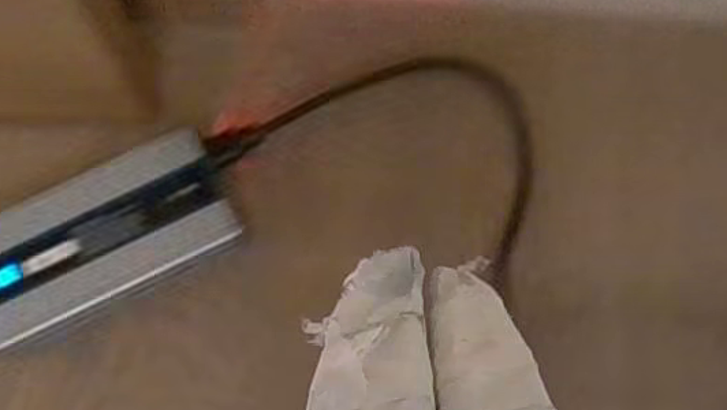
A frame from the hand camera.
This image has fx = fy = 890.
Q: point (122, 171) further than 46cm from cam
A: yes
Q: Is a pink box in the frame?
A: no
